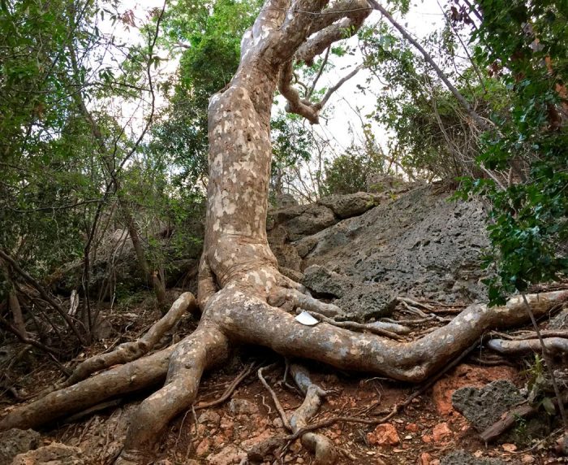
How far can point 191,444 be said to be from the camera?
3.48 m

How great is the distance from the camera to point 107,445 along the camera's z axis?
3.72 meters

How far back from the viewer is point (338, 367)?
385 cm

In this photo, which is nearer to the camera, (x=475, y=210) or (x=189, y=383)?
(x=189, y=383)

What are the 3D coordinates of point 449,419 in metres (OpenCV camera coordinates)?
(1.15, 1.30, 3.21)

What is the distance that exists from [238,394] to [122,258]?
13.6 ft

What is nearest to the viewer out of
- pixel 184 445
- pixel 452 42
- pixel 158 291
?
pixel 184 445

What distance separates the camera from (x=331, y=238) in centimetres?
707

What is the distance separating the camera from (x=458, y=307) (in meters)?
4.41

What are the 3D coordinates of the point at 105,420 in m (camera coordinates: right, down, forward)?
(-1.58, 1.66, 4.07)

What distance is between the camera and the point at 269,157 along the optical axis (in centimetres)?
618

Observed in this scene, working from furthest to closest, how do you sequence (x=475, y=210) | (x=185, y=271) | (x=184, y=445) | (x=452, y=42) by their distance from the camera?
(x=185, y=271), (x=475, y=210), (x=452, y=42), (x=184, y=445)

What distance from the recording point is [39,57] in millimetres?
3762

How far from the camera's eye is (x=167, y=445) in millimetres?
3521

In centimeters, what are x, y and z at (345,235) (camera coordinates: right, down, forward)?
(92, 4, 695)

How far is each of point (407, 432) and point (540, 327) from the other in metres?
1.39

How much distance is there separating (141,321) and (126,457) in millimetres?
3235

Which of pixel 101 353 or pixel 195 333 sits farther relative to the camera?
pixel 101 353

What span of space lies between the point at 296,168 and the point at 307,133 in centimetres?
93

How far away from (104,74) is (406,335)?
3311mm

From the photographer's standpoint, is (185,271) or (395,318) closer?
(395,318)

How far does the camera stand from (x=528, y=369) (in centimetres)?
306

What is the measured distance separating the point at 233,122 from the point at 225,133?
19cm
